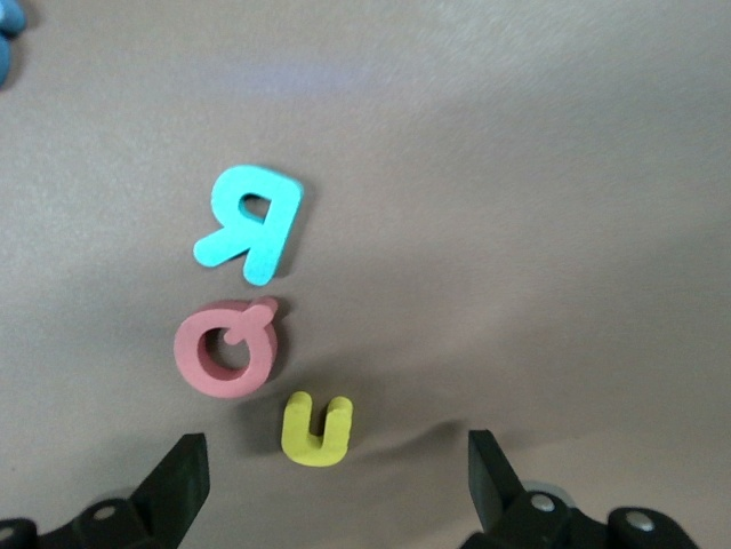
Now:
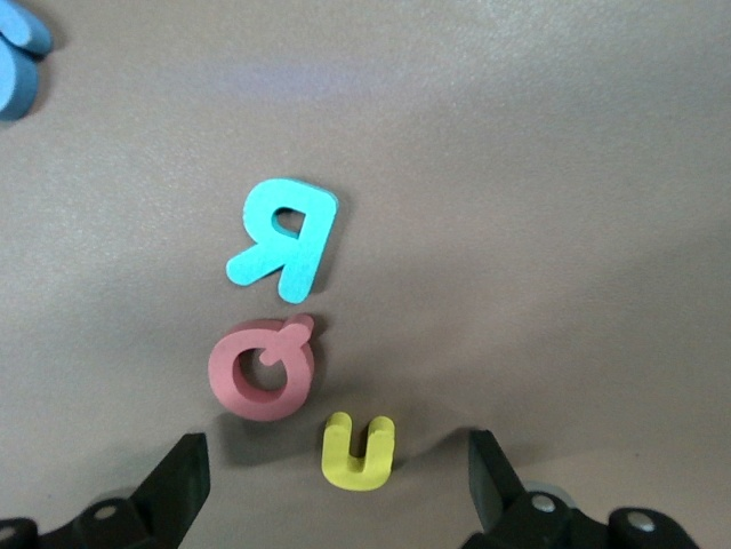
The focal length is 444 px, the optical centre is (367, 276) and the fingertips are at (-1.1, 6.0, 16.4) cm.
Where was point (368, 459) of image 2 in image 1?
[326, 436]
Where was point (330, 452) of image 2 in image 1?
[290, 429]
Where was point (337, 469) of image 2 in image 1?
[296, 445]
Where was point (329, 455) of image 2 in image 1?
[289, 432]
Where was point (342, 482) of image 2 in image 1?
[300, 457]
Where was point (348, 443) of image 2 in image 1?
[308, 421]
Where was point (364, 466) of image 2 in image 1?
[323, 443]
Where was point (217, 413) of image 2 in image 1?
[182, 390]
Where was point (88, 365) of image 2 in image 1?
[55, 340]
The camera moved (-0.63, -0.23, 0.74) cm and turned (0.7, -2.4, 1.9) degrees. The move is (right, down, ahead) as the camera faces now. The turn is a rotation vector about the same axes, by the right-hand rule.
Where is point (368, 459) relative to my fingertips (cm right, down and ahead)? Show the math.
Same point in image 1: (326, 436)
Lens distortion: small
Without the rotation = (326, 436) rotated by (-0.7, 2.4, -1.9) degrees = (350, 443)
Parallax in x = 350 - 368 = -18 px
Pixels from centre = 350 - 367 = -17 px
Depth = (focal length * move right - pixels from centre * move ahead) / parallax = (444 * (-0.63) - (-17) * 0.74) / (-18) = (-279.72 - (-12.58)) / (-18) = -267.14 / (-18) = 14.8 cm
Right of the camera = (x - centre x) * depth / focal length = (368 - 367) * 14.8 / 444 = 0.0 cm
Down from the camera = (y - centre y) * depth / focal length = (459 - 276) * 14.8 / 444 = 6.1 cm
Offset = (right, down, depth) - fingertips = (0.0, 6.1, 14.8) - (-1.1, 6.0, 16.4) = (1.1, 0.1, -1.6) cm
Between the fingers? yes
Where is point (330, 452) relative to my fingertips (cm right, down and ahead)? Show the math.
Same point in image 1: (290, 429)
Lens distortion: small
Without the rotation = (290, 429) rotated by (-0.7, 2.4, -1.9) degrees = (314, 436)
Parallax in x = 314 - 330 = -16 px
Pixels from centre = 314 - 367 = -53 px
Depth = (focal length * move right - pixels from centre * move ahead) / parallax = (444 * (-0.63) - (-53) * 0.74) / (-16) = (-279.72 - (-39.22)) / (-16) = -240.5 / (-16) = 15.0 cm
Right of the camera = (x - centre x) * depth / focal length = (330 - 367) * 15.0 / 444 = -1.2 cm
Down from the camera = (y - centre y) * depth / focal length = (452 - 276) * 15.0 / 444 = 5.9 cm
Offset = (right, down, depth) - fingertips = (-1.2, 5.9, 15.0) - (-1.1, 6.0, 16.4) = (-0.1, -0.1, -1.4) cm
Between the fingers? yes
